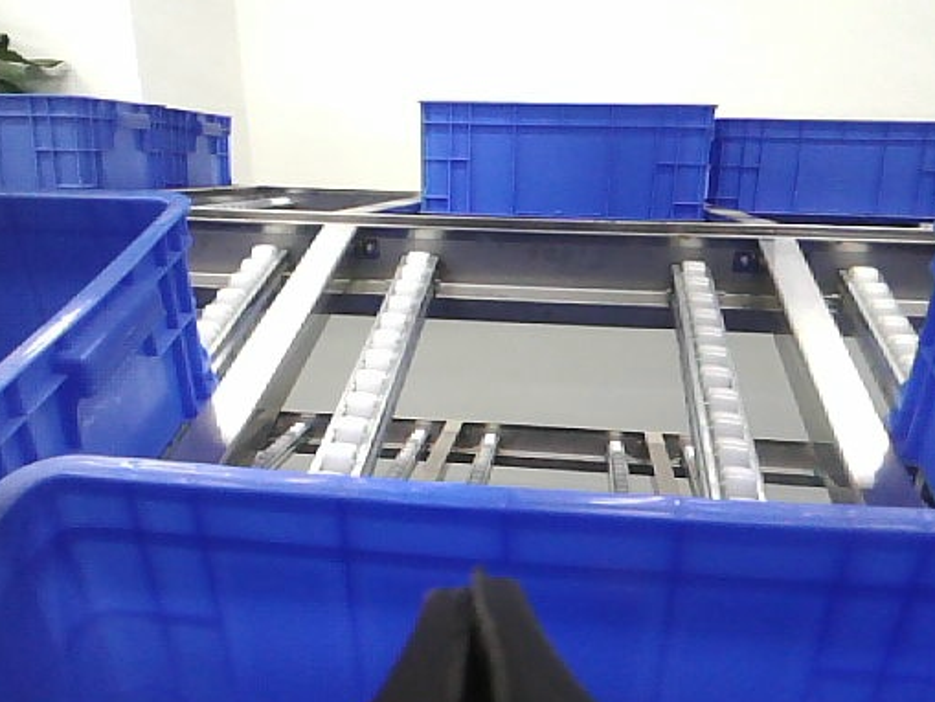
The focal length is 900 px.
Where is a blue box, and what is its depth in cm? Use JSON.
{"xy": [777, 168], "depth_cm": 164.6}
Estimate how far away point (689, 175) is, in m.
1.347
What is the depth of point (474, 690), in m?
0.093
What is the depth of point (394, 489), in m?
0.376
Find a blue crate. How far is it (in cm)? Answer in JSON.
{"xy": [553, 160], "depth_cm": 136.5}
